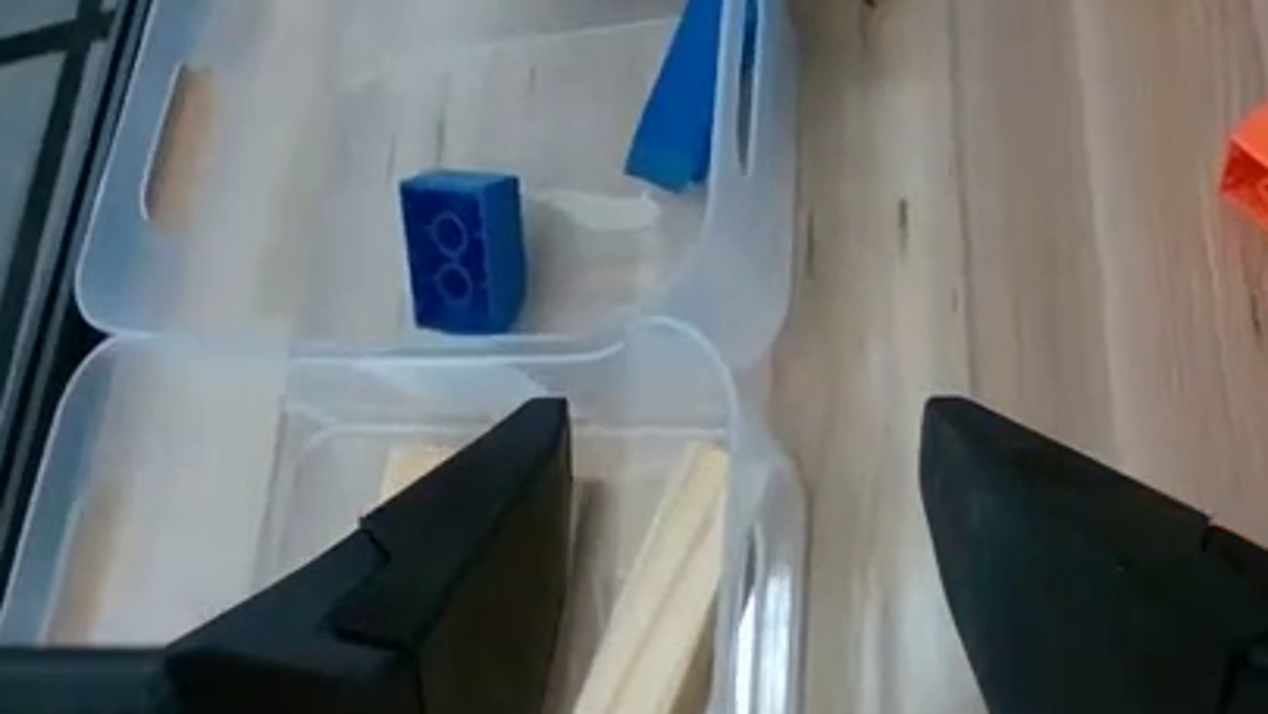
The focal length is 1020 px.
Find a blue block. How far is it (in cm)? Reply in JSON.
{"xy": [458, 205], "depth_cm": 30.4}
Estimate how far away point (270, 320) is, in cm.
36.6
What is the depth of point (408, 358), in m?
0.267
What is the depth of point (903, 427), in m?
0.267
